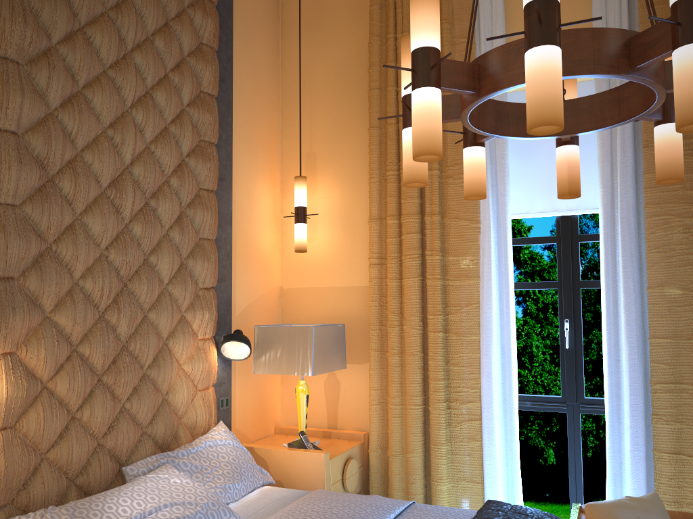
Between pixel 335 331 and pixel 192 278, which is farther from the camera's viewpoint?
pixel 335 331

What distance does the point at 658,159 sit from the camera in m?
2.08

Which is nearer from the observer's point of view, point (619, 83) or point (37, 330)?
point (37, 330)

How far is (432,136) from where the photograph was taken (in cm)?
170

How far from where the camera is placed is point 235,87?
4.01 m

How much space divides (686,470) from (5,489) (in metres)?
3.29

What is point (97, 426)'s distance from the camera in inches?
107

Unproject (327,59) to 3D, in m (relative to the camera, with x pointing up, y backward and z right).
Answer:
(1.57, -4.42, -0.14)

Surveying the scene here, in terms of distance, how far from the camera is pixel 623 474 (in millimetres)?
3421

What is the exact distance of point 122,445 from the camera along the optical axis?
285cm

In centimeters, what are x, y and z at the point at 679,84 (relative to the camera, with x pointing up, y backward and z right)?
(46, -146, 81)

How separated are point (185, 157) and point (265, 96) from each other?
1191 millimetres

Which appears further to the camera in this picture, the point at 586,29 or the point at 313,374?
the point at 313,374

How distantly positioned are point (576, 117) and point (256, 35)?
281cm

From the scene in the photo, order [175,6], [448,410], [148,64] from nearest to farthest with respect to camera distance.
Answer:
[148,64]
[175,6]
[448,410]

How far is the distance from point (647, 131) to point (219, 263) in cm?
261

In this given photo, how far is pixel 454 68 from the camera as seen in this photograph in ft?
5.82

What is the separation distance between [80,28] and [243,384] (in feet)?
7.53

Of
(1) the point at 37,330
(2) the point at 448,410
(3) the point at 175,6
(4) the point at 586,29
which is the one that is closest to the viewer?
(4) the point at 586,29

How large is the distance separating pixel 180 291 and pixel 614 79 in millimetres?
2786

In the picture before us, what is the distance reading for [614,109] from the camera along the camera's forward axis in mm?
2067

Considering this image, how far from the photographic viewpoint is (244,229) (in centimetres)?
405

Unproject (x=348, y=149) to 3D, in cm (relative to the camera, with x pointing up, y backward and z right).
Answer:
(89, -431, 1)
